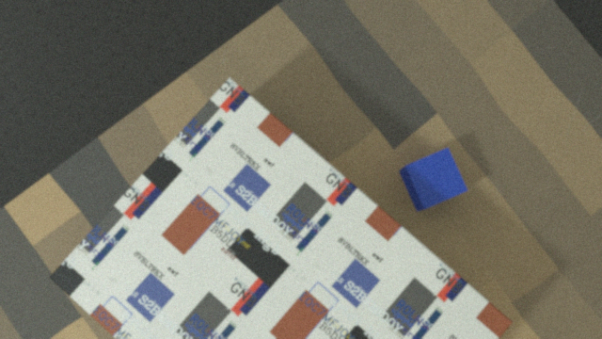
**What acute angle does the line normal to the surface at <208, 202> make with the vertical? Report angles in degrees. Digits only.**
0

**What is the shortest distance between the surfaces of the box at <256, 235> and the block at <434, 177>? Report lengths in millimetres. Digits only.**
21

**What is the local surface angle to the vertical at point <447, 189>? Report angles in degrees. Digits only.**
90

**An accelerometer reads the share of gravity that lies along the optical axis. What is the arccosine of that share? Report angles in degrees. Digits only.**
6

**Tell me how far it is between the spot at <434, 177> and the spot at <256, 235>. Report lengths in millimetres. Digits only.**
118

